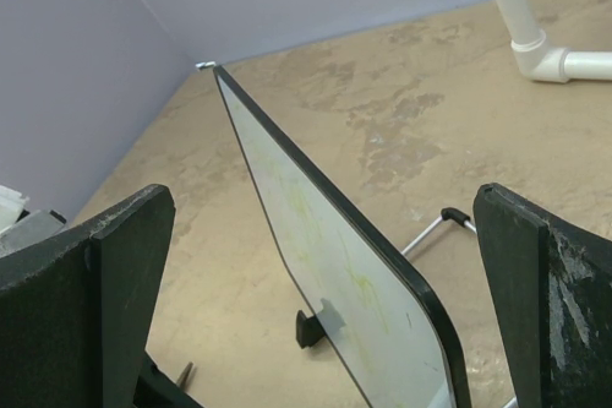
The gap between the jaw tips and the small rectangular white-grey whiteboard at (393, 324) is about 8.5 cm.
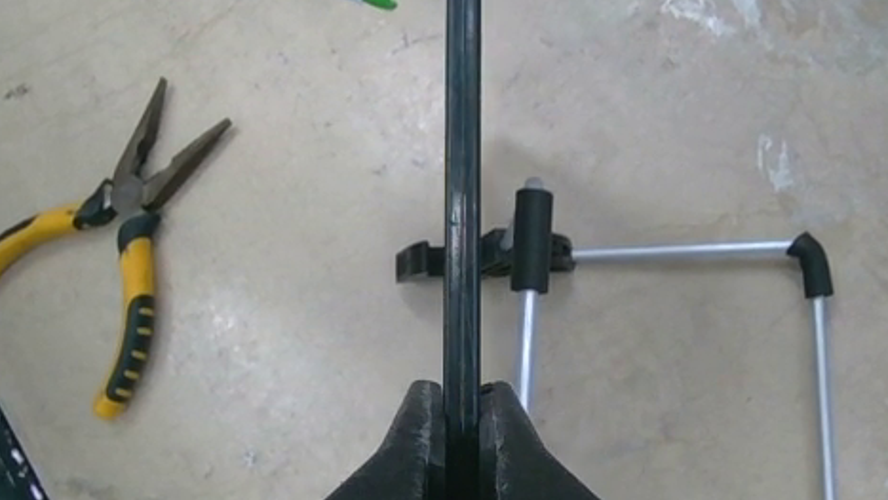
The gap between the jaw tips and the pliers at (130, 198) is about 30.0 cm.
